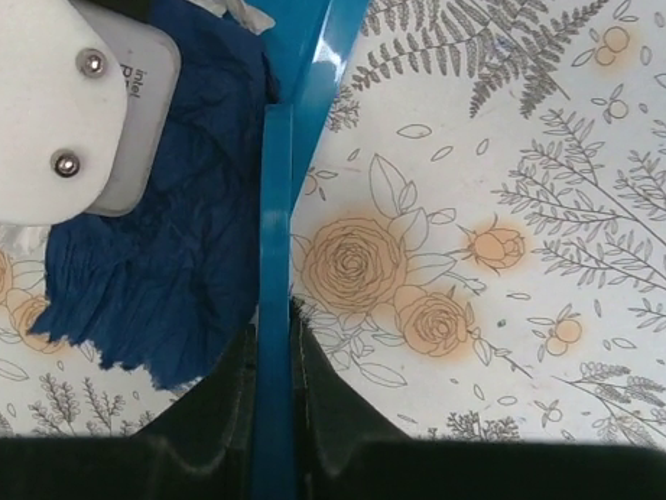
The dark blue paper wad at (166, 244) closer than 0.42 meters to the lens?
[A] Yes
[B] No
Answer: A
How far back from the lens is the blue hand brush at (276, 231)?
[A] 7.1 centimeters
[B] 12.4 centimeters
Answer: B
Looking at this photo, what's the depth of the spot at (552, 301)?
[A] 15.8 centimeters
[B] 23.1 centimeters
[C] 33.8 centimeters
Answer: B
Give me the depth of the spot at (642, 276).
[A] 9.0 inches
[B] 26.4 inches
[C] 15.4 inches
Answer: A
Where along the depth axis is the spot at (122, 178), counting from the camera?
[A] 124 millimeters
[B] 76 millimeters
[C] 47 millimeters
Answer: A
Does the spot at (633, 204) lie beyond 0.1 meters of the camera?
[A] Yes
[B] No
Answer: A
